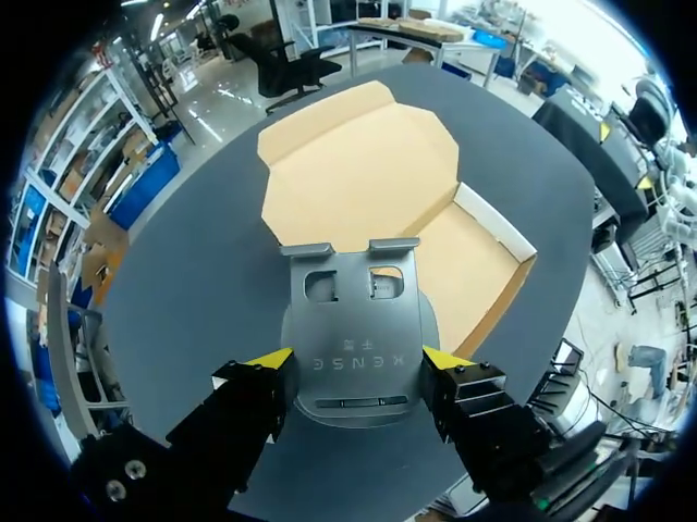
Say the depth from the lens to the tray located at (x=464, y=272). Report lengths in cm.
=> 28
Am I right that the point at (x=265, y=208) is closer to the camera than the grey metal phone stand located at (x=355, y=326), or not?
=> No.
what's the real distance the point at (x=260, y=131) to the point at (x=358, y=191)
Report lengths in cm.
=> 35
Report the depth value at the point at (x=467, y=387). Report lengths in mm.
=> 64
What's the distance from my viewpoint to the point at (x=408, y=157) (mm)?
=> 250
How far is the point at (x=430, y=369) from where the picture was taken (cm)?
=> 9
